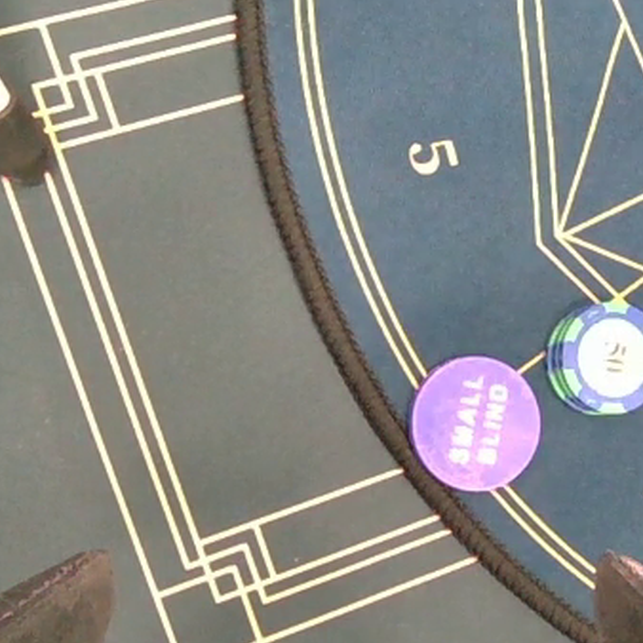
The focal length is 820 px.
width (the purple disc at (476,415)): 46 millimeters
